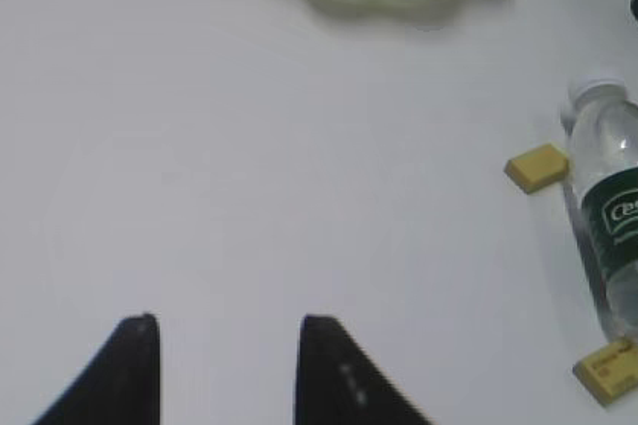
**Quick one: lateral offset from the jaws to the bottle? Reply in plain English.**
Just about 0.213 metres to the right.

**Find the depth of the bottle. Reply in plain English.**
Its depth is about 0.386 metres.

